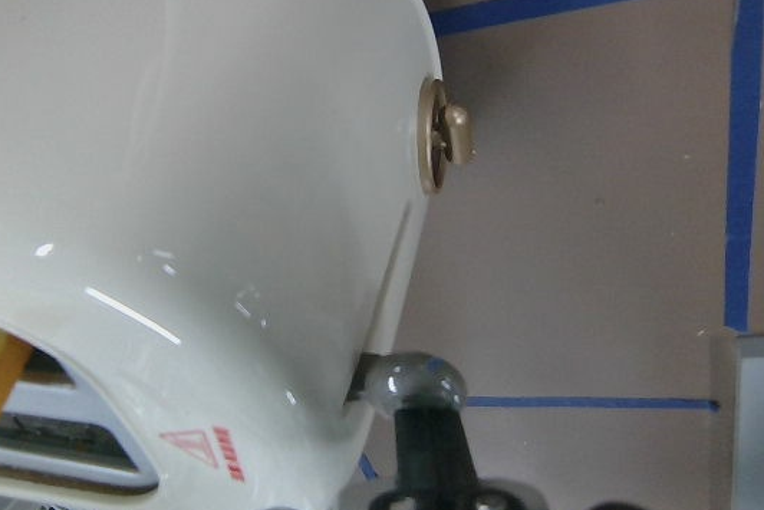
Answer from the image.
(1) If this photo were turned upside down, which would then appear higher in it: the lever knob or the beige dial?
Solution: The lever knob.
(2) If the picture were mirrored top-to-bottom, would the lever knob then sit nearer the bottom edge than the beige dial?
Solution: No.
